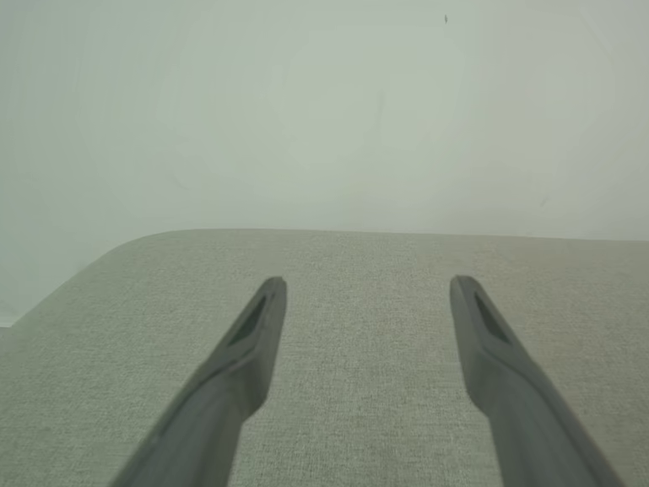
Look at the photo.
- Which of these is closer to the viewer: the spot at pixel <574, 444> or the spot at pixel <239, 61>?
(A) the spot at pixel <239, 61> (B) the spot at pixel <574, 444>
- (B) the spot at pixel <574, 444>
- how about the spot at pixel <91, 204>, is it farther than 500 millimeters from the camera
(A) Yes (B) No
- (A) Yes
- Figure out whether the spot at pixel <415, 14> or the spot at pixel <493, 391> is nearer the camera.
(A) the spot at pixel <415, 14> (B) the spot at pixel <493, 391>
- (B) the spot at pixel <493, 391>
- How far off is the spot at pixel <345, 392> from whoever took this picture?
(A) 257 millimeters (B) 361 millimeters
- (A) 257 millimeters
- What's the z-distance of the spot at pixel <151, 276> from the camera?
(A) 1085 millimeters (B) 679 millimeters (C) 425 millimeters
- (C) 425 millimeters
- How distant is the spot at pixel <91, 204> from the spot at pixel <345, 392>?
(A) 1222 millimeters (B) 626 millimeters
- (B) 626 millimeters
- how far away is the spot at pixel <574, 444> from the spot at pixel <239, 61>
(A) 637 millimeters (B) 380 millimeters
- (A) 637 millimeters
